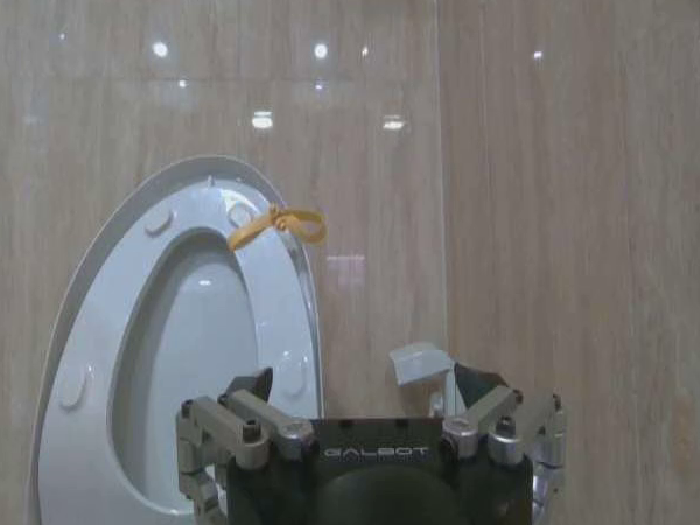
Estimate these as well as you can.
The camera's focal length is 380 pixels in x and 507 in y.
**Question:** Would you say the lid located at (197, 363) lies more than 80 cm from where the camera is? Yes or no?
**Answer:** no

**Question:** Could you check if the surface at (216, 260) is closer to the camera than 37 cm? Yes or no?
**Answer:** no

**Question:** Which one is more distant from the lens: the surface at (504, 182) or the surface at (396, 264)?
**Answer:** Of the surface at (504, 182) and the surface at (396, 264), the one sitting further away is the surface at (396, 264).

**Question:** does the surface at (21, 112) exceed 40 cm in distance from the camera
Yes or no?
**Answer:** yes

**Question:** Which one is more distant from the lens: the surface at (616, 289) or the surface at (40, 51)?
**Answer:** Looking at the surface at (616, 289) and the surface at (40, 51), the one further back is the surface at (40, 51).

**Question:** How far is the lid located at (197, 363) to the surface at (616, 289) (cm)?
**Answer:** The actual distance between the lid located at (197, 363) and the surface at (616, 289) is close to 55 cm.

